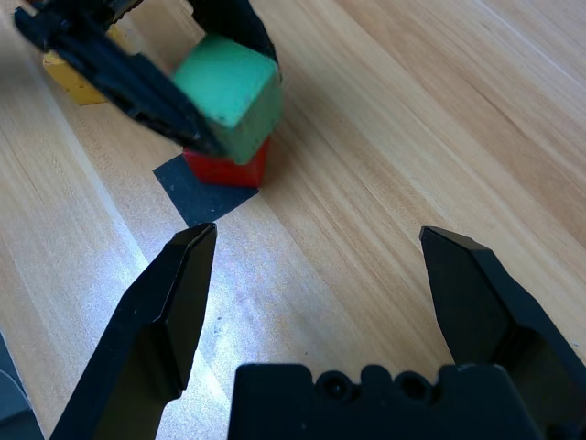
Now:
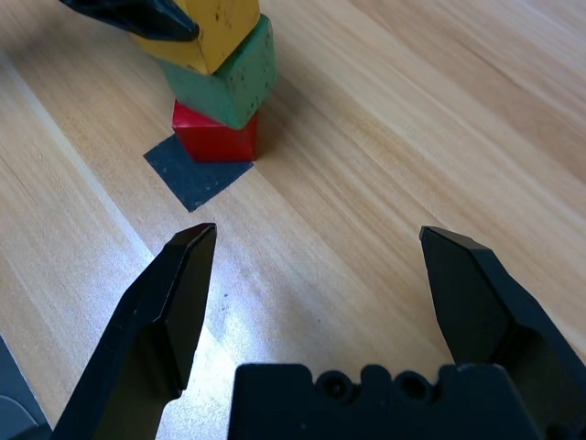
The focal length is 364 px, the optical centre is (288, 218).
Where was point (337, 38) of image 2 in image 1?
[353, 71]
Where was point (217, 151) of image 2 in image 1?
[224, 176]
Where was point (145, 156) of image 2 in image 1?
[154, 171]
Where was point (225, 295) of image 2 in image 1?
[219, 318]
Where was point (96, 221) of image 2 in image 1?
[102, 231]
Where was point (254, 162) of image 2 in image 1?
[259, 189]
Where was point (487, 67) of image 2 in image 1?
[498, 115]
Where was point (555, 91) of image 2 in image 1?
[562, 147]
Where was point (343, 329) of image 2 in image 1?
[329, 364]
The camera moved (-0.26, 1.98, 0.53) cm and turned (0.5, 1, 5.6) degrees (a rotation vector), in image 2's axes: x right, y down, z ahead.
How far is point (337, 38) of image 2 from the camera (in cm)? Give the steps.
In image 1: (353, 71)
Lens distortion: small
Without the rotation = (353, 71) rotated by (-0.5, -1, -5.6) degrees = (332, 70)
Shift in y = 70 - 38 = 32 px
Pixels from centre = 70 - 218 = -148 px
Depth = (focal length * move down - pixels from centre * move ahead) / shift = (364 * 1.98 - (-148) * 0.53) / 32 = (720.72 - (-78.44)) / 32 = 799.16 / 32 = 25.0 cm
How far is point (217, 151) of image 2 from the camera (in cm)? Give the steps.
In image 1: (224, 176)
Lens distortion: small
Without the rotation = (224, 176) rotated by (-0.5, -1, -5.6) degrees = (214, 186)
Shift in y = 186 - 151 = 35 px
Pixels from centre = 186 - 218 = -32 px
Depth = (focal length * move down - pixels from centre * move ahead) / shift = (364 * 1.98 - (-32) * 0.53) / 35 = (720.72 - (-16.96)) / 35 = 737.68 / 35 = 21.1 cm
